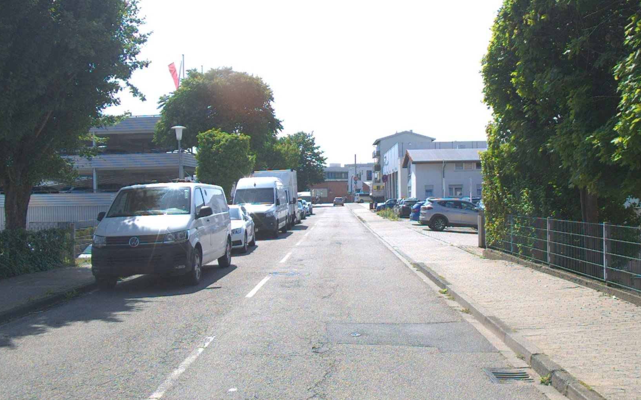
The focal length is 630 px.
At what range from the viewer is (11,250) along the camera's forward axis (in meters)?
13.3

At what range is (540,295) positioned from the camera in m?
9.49

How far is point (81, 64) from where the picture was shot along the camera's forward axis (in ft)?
45.7

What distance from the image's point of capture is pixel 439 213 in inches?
1286

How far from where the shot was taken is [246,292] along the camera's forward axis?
35.6 ft

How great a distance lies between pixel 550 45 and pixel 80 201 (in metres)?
51.6

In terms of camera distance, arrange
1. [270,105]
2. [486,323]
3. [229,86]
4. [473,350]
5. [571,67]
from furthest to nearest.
[270,105]
[229,86]
[571,67]
[486,323]
[473,350]

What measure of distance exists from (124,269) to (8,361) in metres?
4.71

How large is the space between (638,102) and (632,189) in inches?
66.0

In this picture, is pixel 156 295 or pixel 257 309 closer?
pixel 257 309

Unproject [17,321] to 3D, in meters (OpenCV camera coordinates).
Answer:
(-4.24, 1.63, 9.03)

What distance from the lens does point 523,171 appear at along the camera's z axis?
13.8 meters

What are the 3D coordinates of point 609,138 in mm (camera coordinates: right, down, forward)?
(4278, -873, 9192)

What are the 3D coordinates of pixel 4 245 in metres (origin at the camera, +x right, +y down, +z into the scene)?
(-6.34, 0.87, 12.98)

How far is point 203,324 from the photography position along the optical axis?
8.06 m

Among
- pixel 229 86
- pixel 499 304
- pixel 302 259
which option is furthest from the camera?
pixel 229 86

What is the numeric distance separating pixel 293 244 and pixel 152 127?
35.7 meters

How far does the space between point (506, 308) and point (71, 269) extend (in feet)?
33.7

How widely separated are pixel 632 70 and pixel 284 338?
5556 mm

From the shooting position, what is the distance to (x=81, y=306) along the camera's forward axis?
399 inches

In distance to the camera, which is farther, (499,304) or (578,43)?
(578,43)

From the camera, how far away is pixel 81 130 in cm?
1485

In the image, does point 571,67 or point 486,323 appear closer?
point 486,323
